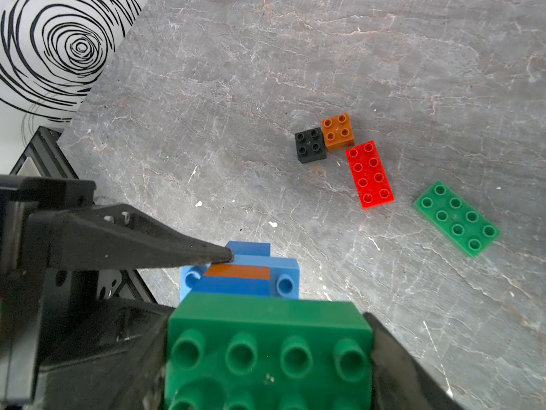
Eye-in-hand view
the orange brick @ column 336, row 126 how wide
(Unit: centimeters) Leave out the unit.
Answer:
3.1
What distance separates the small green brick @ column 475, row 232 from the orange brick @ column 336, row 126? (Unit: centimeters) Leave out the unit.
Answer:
16.1
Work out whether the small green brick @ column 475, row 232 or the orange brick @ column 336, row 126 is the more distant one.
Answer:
orange brick
